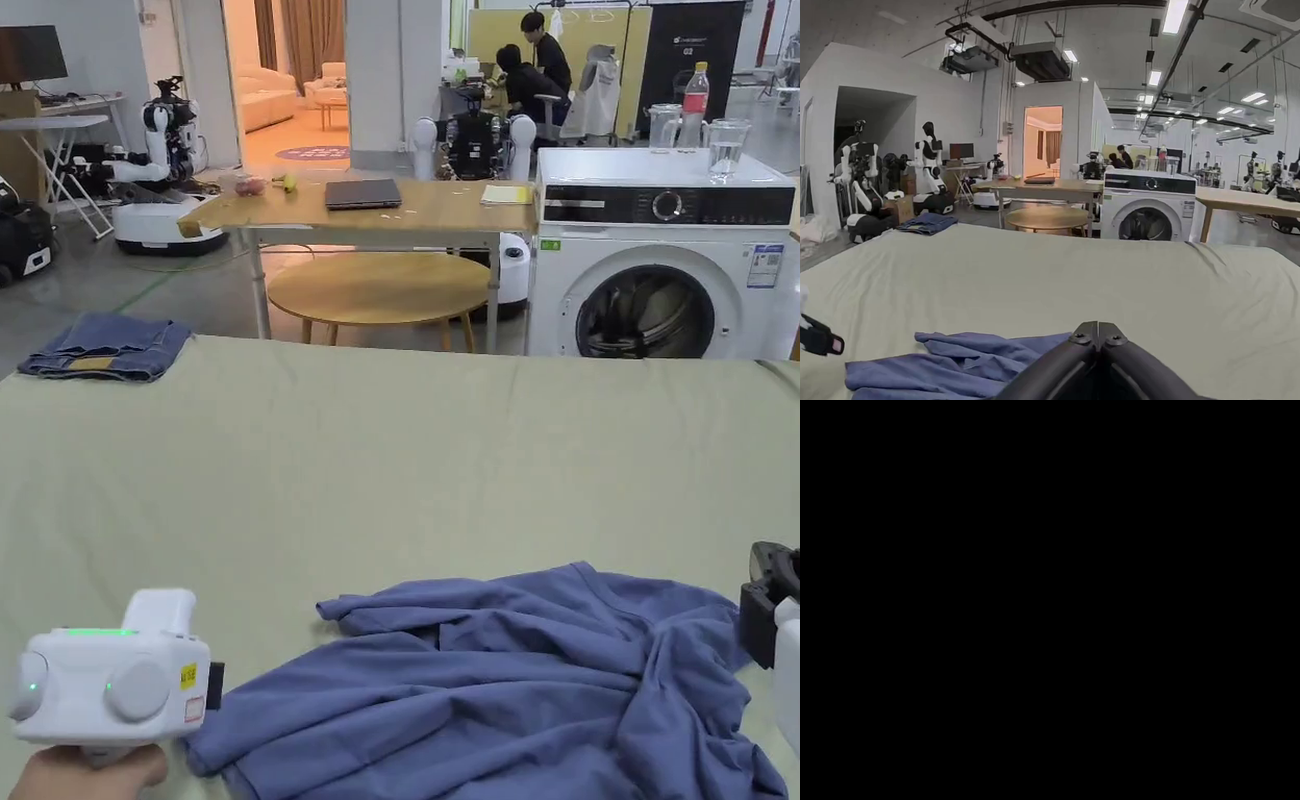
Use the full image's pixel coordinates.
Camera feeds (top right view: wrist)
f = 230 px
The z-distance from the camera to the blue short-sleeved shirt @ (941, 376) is 0.31 m.
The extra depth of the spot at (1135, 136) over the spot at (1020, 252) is 6.72 m.
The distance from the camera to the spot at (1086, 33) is 6.41 m.
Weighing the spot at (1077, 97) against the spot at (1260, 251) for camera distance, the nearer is the spot at (1260, 251).
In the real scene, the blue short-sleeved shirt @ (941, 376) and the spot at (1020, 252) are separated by 0.61 m, point to point.
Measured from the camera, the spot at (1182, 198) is 1.26 m away.
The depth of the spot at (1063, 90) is 6.19 m.
